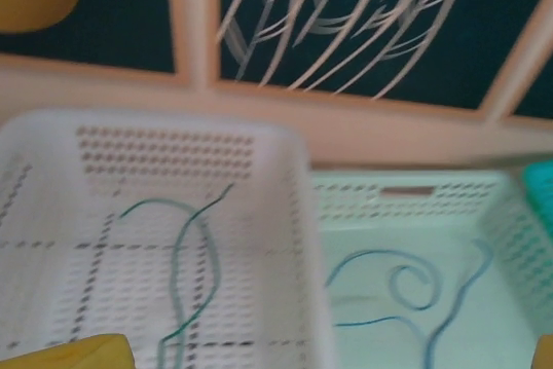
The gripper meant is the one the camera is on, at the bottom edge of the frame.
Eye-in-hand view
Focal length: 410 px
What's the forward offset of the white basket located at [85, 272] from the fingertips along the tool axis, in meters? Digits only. 0.243
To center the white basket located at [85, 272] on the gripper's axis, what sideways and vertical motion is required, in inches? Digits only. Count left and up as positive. (+9.1, -6.1)
